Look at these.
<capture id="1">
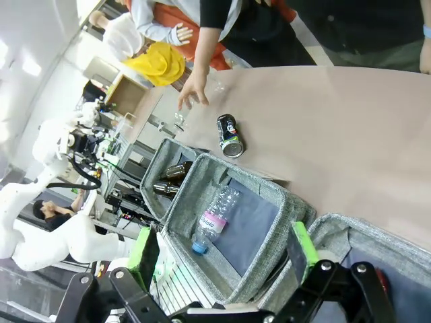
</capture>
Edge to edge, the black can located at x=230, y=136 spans 5 cm.
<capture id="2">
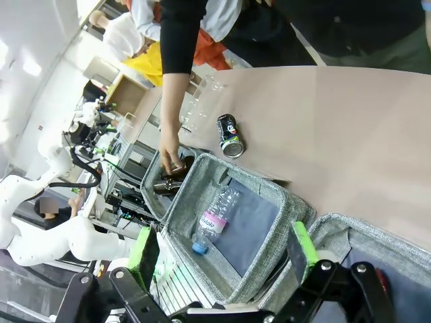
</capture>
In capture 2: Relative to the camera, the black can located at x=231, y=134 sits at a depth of 64 cm.
